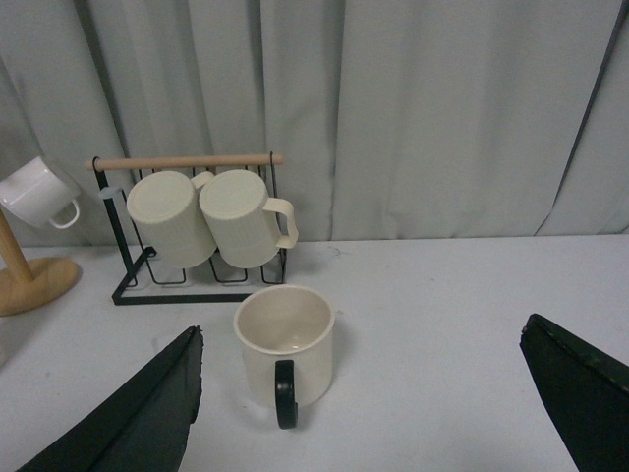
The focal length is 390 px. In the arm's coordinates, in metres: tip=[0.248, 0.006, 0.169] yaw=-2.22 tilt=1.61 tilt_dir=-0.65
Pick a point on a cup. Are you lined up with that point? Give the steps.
Cup: pixel (282, 324)
Going straight down, the gripper lands: below the picture
Offset right in the picture ≈ -0.050 m
Offset up in the picture ≈ 0.257 m
Picture right, in the arm's axes = (cos(yaw), sin(yaw)) = (cos(-2.22), sin(-2.22)) = (-0.605, -0.797)
Picture up, in the arm's axes = (-sin(yaw), cos(yaw)) = (0.797, -0.605)
Move = offset right * picture right + offset up * picture up = -0.050 * (-0.605, -0.797) + 0.257 * (0.797, -0.605) = (0.235, -0.116) m
Target = tip + move = (0.248, 0.006) + (0.235, -0.116) = (0.483, -0.110) m
Distance to move = sqrt(0.235^2 + (-0.116)^2) = 0.262 m
Lined up (within 0.02 m)? 0.262 >= 0.02, so no
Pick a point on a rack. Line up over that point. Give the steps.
Rack: pixel (262, 161)
Going straight down, the gripper lands: below the picture
Offset right in the picture ≈ -0.075 m
Offset up in the picture ≈ 0.390 m
Picture right, in the arm's axes = (cos(yaw), sin(yaw)) = (cos(-2.22), sin(-2.22)) = (-0.605, -0.797)
Picture up, in the arm's axes = (-sin(yaw), cos(yaw)) = (0.797, -0.605)
Move = offset right * picture right + offset up * picture up = -0.075 * (-0.605, -0.797) + 0.390 * (0.797, -0.605) = (0.356, -0.176) m
Target = tip + move = (0.248, 0.006) + (0.356, -0.176) = (0.604, -0.170) m
Distance to move = sqrt(0.356^2 + (-0.176)^2) = 0.397 m
Lined up already (within 0.02 m)? 0.397 >= 0.02, so no
